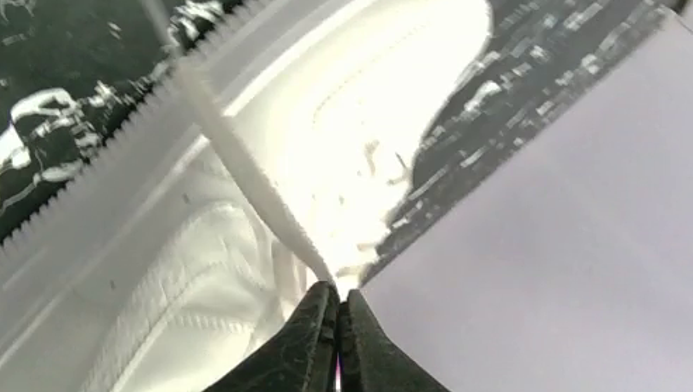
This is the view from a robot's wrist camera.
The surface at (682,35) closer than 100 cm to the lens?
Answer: Yep
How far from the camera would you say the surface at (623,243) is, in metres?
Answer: About 0.699 m.
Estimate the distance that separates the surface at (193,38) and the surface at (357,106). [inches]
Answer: It comes to 2.6 in.
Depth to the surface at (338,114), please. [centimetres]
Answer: I'd estimate 23.4 cm.
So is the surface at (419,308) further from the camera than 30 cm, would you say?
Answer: Yep
